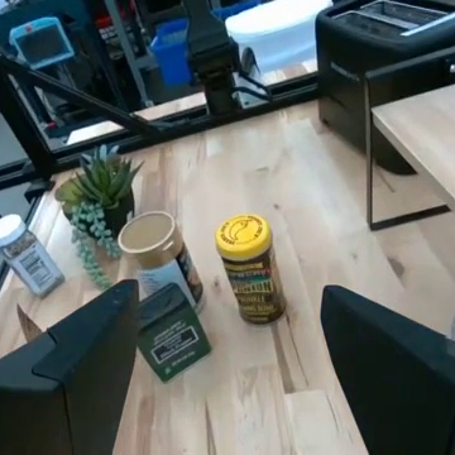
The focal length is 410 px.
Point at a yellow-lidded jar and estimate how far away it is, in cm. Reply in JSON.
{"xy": [245, 248], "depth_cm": 34.1}
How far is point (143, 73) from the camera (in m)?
2.64
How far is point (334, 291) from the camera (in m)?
0.10
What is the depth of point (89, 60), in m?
2.67
